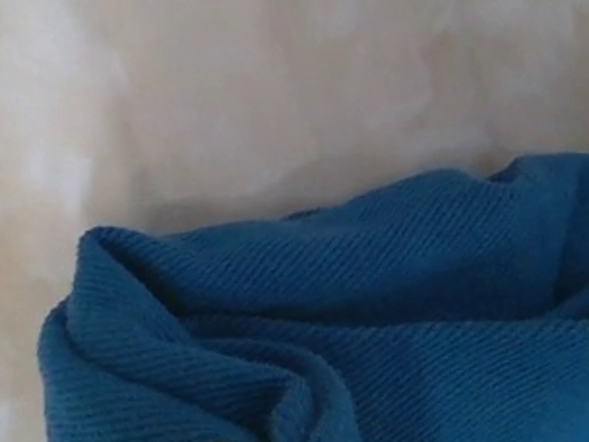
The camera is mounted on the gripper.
For this image, determine the depth of the pants at (485, 355). Reply in plain English.
=> Estimated at 14.7 centimeters.
Give the depth of pixel (202, 371) relative to the camera. Reply in plain English.
=> The depth is 10.6 centimeters.
Estimate the distance between the camera and pixel (450, 41). Reply in plain English.
=> Around 17.2 centimeters.
